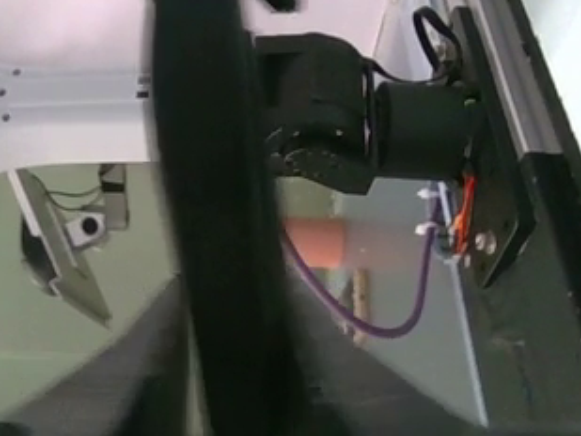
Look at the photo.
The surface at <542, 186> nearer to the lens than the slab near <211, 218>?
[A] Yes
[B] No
B
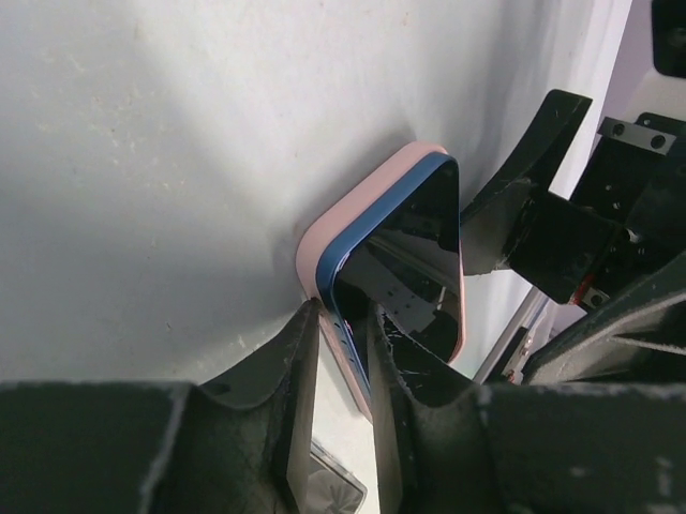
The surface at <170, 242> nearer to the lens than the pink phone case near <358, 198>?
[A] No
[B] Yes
B
